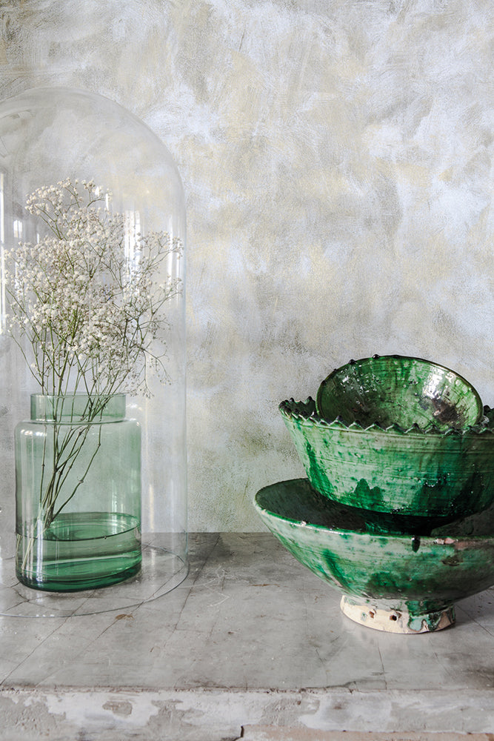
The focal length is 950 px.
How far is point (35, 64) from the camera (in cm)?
121.0
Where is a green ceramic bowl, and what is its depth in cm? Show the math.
Pixel: (398, 395)
Endpoints: (320, 389), (480, 399)
Size in the image = sqrt((480 - 320)^2 + (399 - 389)^2) = 160 px
Actual size ≈ 17.3 cm
Depth = focal length * actual size / size in the image = 950 * 17.3 / 160 = 102.7 cm
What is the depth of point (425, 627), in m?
0.910
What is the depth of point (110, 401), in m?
1.026
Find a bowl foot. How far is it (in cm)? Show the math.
Pixel: (398, 616)
Endpoints: (341, 610), (454, 622)
Size in the image = sqrt((454 - 341)^2 + (622 - 610)^2) = 114 px
Actual size ≈ 10.8 cm
Depth = focal length * actual size / size in the image = 950 * 10.8 / 114 = 90.0 cm
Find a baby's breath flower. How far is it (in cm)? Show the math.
Pixel: (89, 294)
Endpoints: (69, 178), (106, 393)
Size in the image = sqrt((106 - 69)^2 + (393 - 178)^2) = 218 px
Actual size ≈ 23.4 cm
Depth = focal length * actual size / size in the image = 950 * 23.4 / 218 = 102.0 cm
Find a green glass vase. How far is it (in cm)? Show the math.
Pixel: (77, 493)
Endpoints: (74, 590), (80, 395)
Size in the image = sqrt((80 - 74)^2 + (590 - 395)^2) = 195 px
Actual size ≈ 20.6 cm
Depth = focal length * actual size / size in the image = 950 * 20.6 / 195 = 100.4 cm
